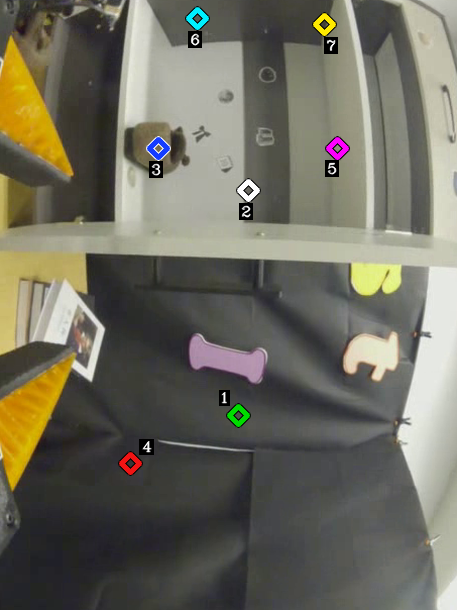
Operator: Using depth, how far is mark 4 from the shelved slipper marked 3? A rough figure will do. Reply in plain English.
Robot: The distance is about 1042 mm.
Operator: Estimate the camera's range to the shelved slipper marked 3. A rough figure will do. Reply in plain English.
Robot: The camera is 468 mm from the shelved slipper marked 3.
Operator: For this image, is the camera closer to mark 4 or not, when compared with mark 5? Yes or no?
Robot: no
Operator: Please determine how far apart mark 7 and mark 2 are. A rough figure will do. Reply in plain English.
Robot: Straight line: 472 mm.
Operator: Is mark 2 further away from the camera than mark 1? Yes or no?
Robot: no
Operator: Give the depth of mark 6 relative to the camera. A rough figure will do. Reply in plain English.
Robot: Close to 493 mm.
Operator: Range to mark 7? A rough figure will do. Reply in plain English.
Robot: Around 491 mm.
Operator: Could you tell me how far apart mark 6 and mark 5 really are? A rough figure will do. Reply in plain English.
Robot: About 455 mm, straight-line.
